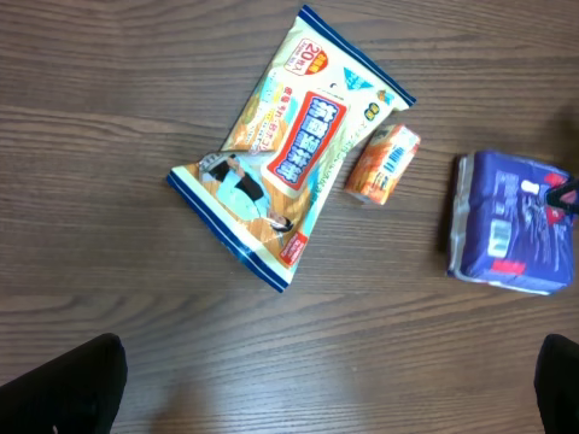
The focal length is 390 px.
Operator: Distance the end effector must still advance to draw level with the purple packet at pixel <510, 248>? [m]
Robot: 0.260 m
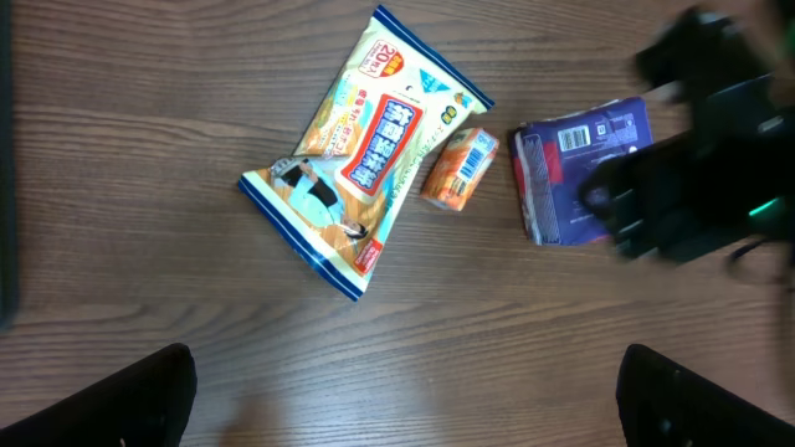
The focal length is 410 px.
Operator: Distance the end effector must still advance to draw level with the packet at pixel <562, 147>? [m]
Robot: 0.288 m
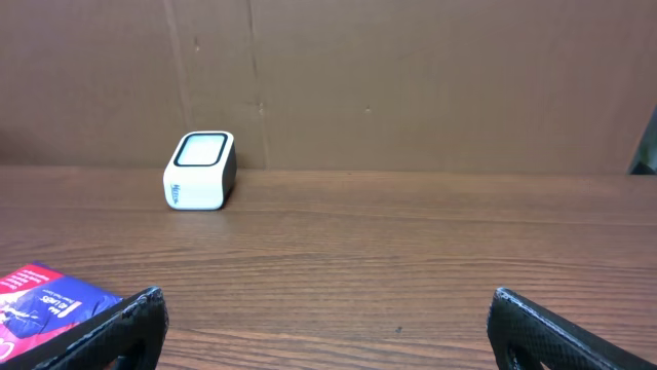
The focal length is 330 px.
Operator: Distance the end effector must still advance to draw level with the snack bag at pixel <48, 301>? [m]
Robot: 0.129 m
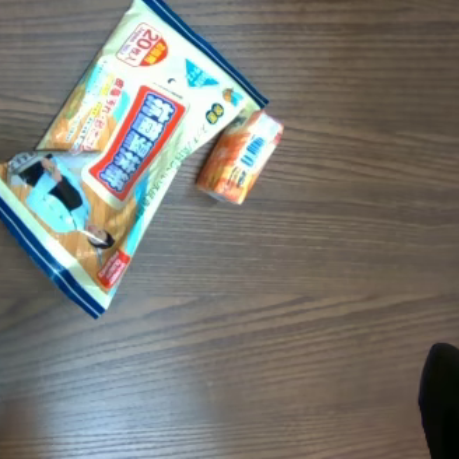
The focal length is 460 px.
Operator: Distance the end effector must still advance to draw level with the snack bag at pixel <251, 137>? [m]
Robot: 0.273 m
